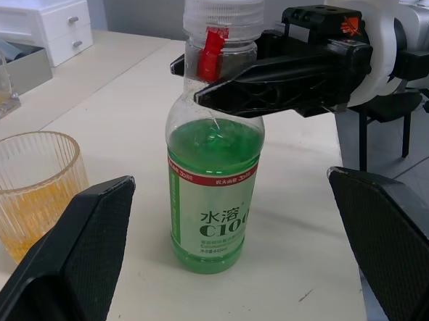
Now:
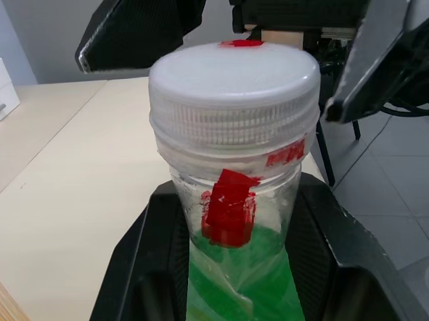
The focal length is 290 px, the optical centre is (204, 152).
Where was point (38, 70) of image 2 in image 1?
[111, 18]
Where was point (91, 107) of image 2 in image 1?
[152, 60]
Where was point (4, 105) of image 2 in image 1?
[81, 42]
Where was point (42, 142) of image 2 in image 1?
[106, 79]
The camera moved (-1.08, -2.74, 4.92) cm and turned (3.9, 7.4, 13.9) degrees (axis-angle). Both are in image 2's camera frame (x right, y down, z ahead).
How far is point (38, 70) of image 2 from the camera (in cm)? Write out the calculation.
In image 1: (111, 18)
Lens distortion: small
Corrected for the turn = (111, 18) rotated by (-3.9, -7.4, -13.9) degrees = (42, 65)
Disparity in y = 65 - 70 = -5 px, too small to triangulate
Depth by eye ~ 84.2 cm
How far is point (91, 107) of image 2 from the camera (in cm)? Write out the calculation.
In image 1: (152, 60)
Lens distortion: small
Corrected for the turn = (152, 60) rotated by (-3.9, -7.4, -13.9) degrees = (95, 98)
Disparity in y = 98 - 107 = -9 px, too small to triangulate
Depth by eye ~ 56.2 cm
